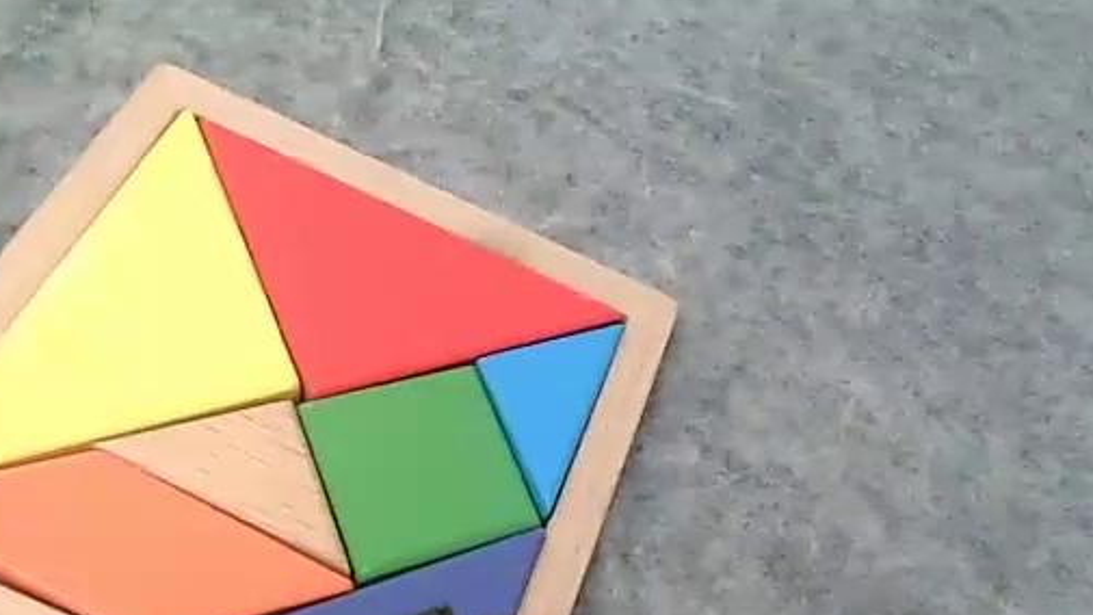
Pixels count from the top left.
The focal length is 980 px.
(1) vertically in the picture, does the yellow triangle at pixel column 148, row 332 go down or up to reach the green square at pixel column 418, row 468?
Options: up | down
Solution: down
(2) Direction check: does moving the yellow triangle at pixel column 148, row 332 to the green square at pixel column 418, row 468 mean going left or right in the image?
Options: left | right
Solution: right
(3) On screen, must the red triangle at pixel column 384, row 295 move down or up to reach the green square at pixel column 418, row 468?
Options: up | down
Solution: down
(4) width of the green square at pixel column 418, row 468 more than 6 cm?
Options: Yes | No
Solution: No
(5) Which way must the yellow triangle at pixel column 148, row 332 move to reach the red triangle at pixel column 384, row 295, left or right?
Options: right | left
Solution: right
